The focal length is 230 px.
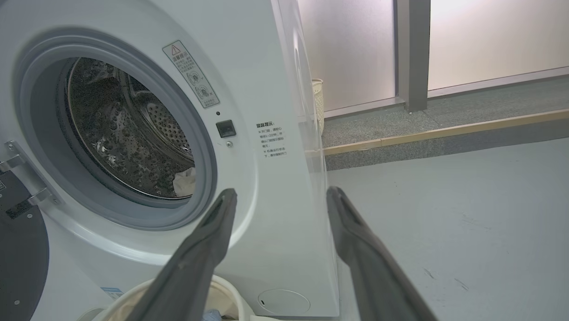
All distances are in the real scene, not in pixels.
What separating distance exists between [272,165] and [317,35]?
39.47 inches

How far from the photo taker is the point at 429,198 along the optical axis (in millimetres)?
763

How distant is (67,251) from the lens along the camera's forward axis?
1.619ft

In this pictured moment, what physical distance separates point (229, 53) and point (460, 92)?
1218mm

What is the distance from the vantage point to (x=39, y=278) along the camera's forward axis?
1.290ft

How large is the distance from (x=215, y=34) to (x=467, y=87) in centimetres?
127.1

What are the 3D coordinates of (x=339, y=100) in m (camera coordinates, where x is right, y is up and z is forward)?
(0.290, 0.318, 1.234)

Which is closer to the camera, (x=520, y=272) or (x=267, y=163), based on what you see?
(x=267, y=163)

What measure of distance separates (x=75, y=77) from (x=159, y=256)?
379 millimetres

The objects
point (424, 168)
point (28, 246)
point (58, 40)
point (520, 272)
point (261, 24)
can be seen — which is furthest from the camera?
point (424, 168)

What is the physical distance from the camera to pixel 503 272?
506mm

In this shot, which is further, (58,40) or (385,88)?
(385,88)

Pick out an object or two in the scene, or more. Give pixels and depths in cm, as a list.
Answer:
- wood-coloured strip (450, 130): 89.0 cm

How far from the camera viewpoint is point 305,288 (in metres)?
0.437

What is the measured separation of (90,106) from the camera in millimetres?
490

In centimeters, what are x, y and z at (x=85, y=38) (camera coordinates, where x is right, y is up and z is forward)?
(-24.6, 15.0, 27.1)

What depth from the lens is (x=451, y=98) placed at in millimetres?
1108

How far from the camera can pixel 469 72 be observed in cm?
107.0
